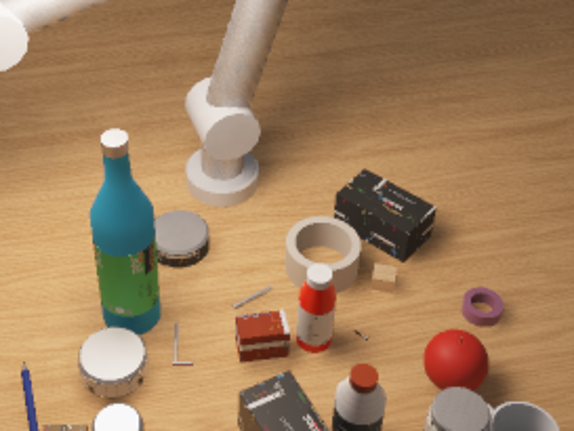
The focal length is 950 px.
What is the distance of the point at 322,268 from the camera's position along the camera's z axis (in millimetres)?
1155

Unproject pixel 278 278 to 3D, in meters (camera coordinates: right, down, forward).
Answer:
(-0.012, 0.084, 1.305)

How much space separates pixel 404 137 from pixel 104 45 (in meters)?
0.565

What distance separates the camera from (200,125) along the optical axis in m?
1.309

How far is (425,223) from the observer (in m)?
1.331

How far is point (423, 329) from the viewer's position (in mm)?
1257

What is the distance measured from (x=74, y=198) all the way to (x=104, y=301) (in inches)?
9.99

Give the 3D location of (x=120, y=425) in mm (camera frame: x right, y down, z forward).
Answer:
(-169, 212, 979)

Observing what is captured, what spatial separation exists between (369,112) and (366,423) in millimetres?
642

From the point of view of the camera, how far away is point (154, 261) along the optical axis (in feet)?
3.821

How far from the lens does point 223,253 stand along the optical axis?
1.333 meters

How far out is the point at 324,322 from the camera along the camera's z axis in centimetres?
118.2

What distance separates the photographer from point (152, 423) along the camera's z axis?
113.8cm

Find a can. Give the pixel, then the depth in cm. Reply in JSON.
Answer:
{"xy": [181, 238], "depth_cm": 130.1}
